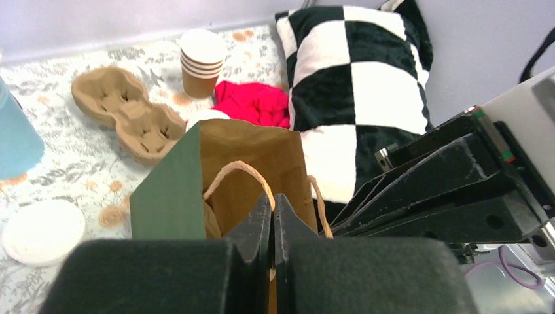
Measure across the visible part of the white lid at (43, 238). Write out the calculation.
Actual size ≈ 9.2 cm
Endpoints: (43, 201), (43, 265)
Size in the image = 265 − 201 = 64 px
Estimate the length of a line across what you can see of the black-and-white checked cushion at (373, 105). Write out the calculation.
Actual size ≈ 28.0 cm
Endpoints: (290, 118), (425, 98)
Size in the image = √((425 − 290)² + (118 − 98)²) = 136 px
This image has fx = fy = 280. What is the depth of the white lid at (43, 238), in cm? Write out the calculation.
Depth = focal length × actual size / size in the image = 280 × 9.2 / 64 = 40.2 cm
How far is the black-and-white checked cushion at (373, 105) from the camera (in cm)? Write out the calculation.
Depth = focal length × actual size / size in the image = 280 × 28.0 / 136 = 57.6 cm
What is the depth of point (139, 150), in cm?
45.9
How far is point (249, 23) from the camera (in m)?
0.844
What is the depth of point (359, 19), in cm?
65.9
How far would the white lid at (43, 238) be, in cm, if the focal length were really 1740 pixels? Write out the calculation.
Depth = focal length × actual size / size in the image = 1740 × 9.2 / 64 = 250.1 cm
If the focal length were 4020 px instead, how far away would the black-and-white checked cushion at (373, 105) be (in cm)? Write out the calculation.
Depth = focal length × actual size / size in the image = 4020 × 28.0 / 136 = 827.6 cm
